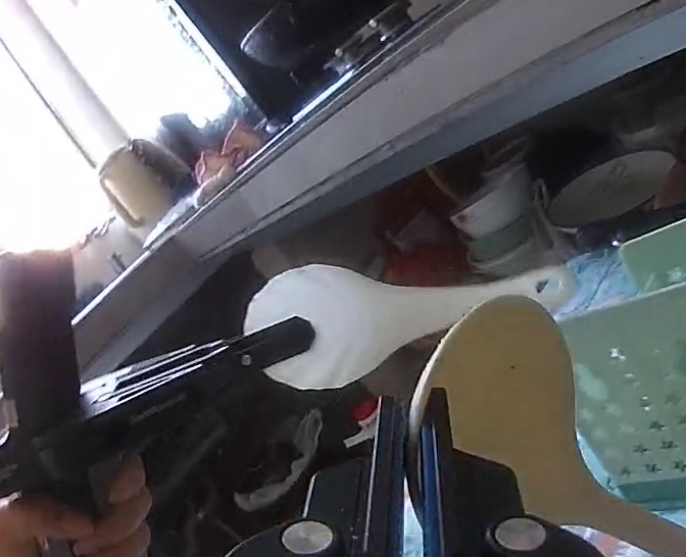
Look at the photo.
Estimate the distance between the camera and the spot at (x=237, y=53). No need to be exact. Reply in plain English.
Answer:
117 cm.
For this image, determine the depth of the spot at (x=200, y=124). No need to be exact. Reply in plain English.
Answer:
I'd estimate 147 cm.
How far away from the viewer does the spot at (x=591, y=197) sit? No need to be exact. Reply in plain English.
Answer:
The spot at (x=591, y=197) sits about 85 cm away.
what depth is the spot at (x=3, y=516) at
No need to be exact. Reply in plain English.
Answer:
Roughly 26 cm.
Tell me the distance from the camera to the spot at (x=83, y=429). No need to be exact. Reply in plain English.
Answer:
Roughly 25 cm.
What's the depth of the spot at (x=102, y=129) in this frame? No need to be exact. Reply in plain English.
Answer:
Close to 172 cm.
